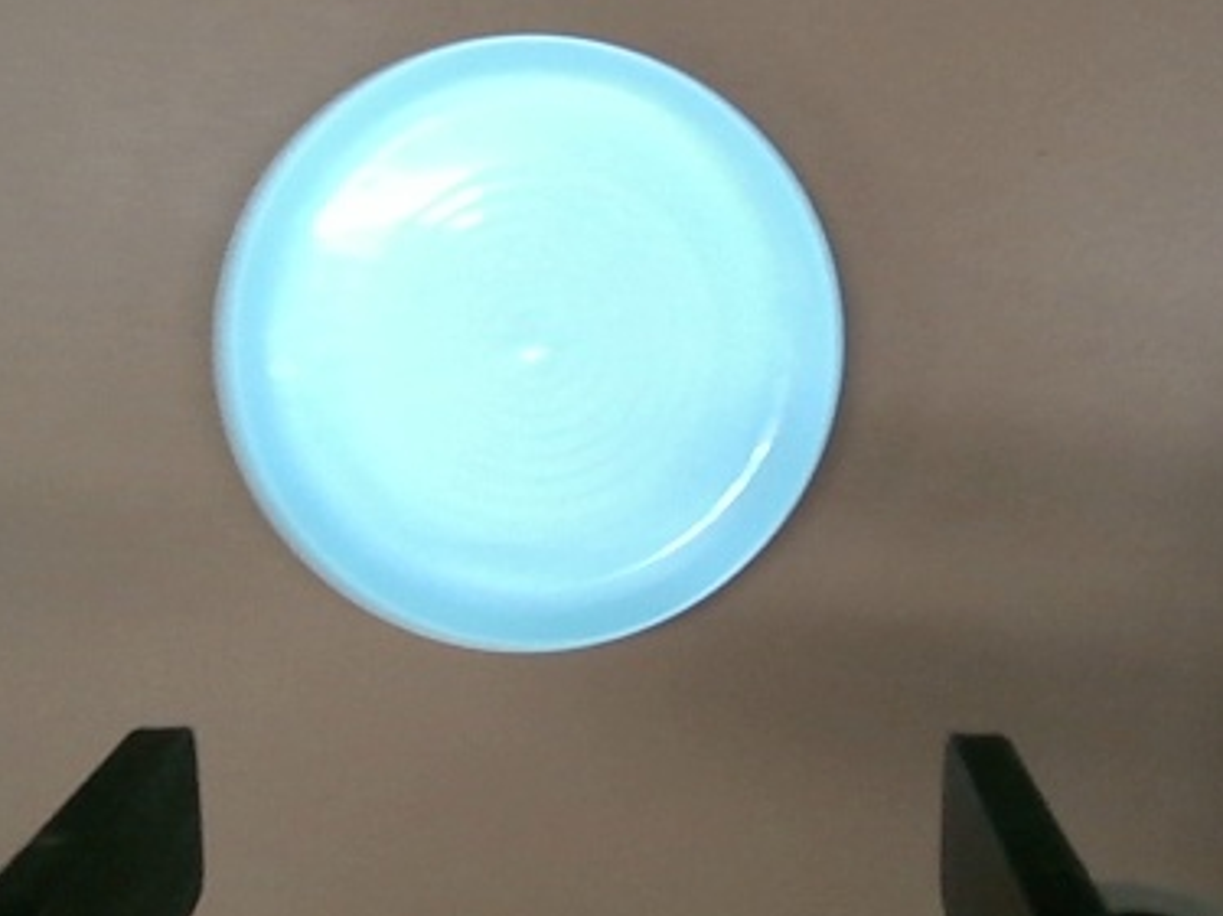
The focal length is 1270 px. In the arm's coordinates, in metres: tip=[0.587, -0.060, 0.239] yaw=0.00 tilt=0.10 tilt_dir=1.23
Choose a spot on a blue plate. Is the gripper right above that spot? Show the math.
Blue plate: at (529, 340)
Where the gripper would land: (595, 527)
Error right in the image ≈ -0.020 m
Error up in the image ≈ 0.059 m
Image right, in the arm's axes = (cos(yaw), sin(yaw)) = (cos(0.00), sin(0.00)) = (1.000, 0.000)
Image up, in the arm's axes = (-sin(yaw), cos(yaw)) = (0.000, 1.000)
Move = error right × image right + error up × image up = -0.020 × (1.000, 0.000) + 0.059 × (0.000, 1.000) = (-0.020, 0.059) m
New position = tip + move = (0.587, -0.060) + (-0.020, 0.059) = (0.567, -0.001) m
Length of the move = √((-0.020)² + 0.059²) = 0.062 m
Lined up (within 0.02 m)? 0.062 ≥ 0.02, so no
